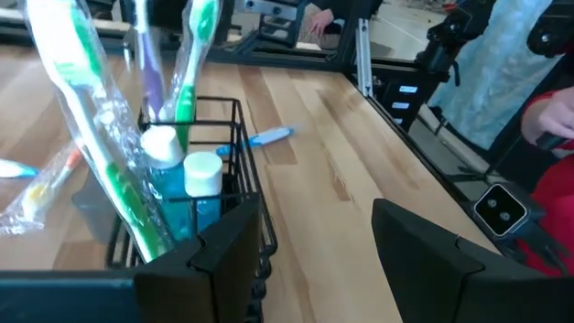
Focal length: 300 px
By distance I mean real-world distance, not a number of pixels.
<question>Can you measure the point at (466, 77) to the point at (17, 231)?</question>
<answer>approx 2.522 m</answer>
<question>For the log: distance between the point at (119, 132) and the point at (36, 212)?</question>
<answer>About 0.170 m apart.</answer>
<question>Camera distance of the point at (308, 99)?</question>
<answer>Close to 0.514 m.</answer>
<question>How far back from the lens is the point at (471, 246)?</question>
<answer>I'd say 0.067 m.</answer>
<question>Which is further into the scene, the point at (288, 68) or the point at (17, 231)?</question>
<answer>The point at (288, 68) is the farther one.</answer>
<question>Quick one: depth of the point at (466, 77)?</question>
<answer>2.131 m or so.</answer>
